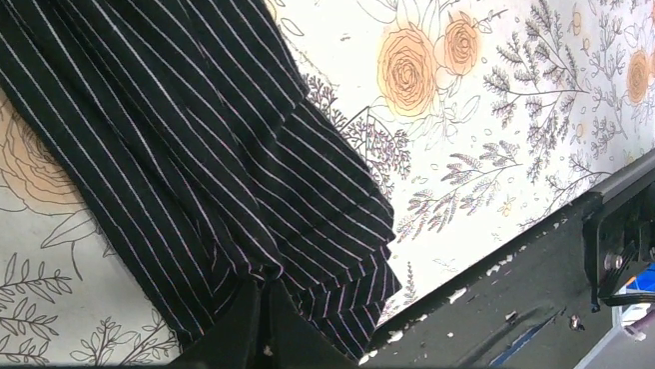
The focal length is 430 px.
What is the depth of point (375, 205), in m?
0.18
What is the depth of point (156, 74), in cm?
13.1
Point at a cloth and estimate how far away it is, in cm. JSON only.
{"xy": [149, 77], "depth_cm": 13.0}
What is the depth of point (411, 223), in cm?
20.7
